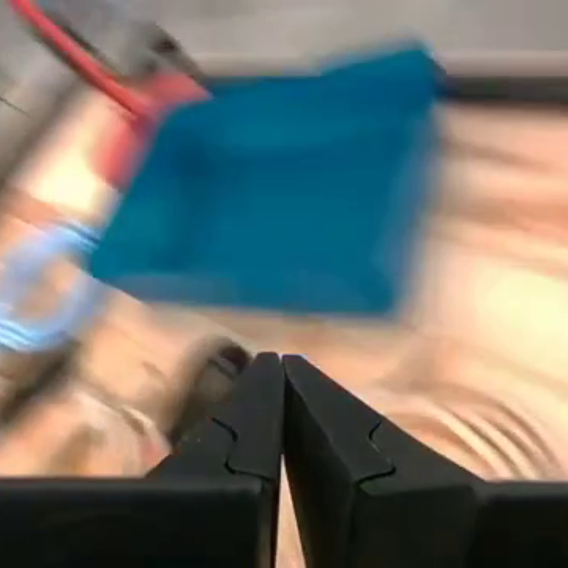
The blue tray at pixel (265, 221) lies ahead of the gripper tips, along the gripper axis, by 32 centimetres.
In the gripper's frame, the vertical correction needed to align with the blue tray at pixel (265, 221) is 4 centimetres down.
